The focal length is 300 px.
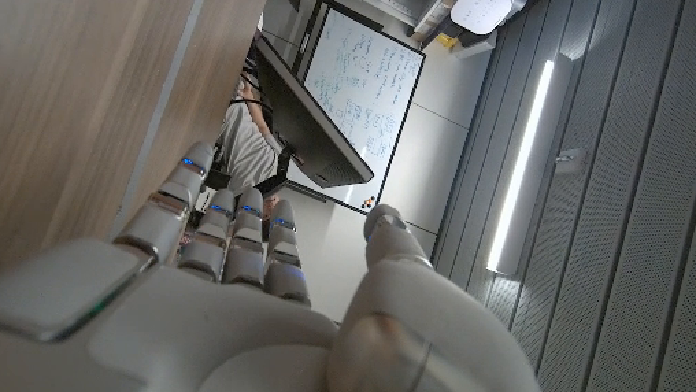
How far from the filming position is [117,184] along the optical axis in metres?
0.220

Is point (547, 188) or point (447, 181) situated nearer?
point (547, 188)

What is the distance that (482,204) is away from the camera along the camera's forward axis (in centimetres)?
223.3

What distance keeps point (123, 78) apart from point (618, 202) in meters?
1.853

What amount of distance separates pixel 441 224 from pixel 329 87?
1.332 m

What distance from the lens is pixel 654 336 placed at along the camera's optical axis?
47.84 inches

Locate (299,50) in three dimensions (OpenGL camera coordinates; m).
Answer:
(-0.357, 0.946, -2.161)

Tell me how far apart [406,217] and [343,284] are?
27.62 inches

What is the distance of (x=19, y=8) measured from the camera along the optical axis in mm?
108

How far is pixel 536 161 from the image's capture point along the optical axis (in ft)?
6.232

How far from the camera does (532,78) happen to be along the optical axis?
226.9 cm

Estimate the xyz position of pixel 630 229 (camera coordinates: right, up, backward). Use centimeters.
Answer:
(114.3, -13.4, -141.1)

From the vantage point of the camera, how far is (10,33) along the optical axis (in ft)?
0.348

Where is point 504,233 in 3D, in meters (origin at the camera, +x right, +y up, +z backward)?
(0.857, -0.201, -1.822)

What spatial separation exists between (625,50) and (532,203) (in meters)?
0.795

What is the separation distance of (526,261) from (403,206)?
3.023ft

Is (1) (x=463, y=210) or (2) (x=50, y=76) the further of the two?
(1) (x=463, y=210)

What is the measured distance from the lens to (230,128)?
1.533m

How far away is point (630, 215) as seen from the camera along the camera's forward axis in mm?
1430

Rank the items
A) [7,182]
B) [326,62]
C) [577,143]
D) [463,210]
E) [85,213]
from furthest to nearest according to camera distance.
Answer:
[463,210]
[326,62]
[577,143]
[85,213]
[7,182]

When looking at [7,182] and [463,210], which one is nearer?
[7,182]

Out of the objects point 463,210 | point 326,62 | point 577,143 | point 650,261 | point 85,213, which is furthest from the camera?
point 463,210

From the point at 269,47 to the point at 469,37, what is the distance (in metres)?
2.279
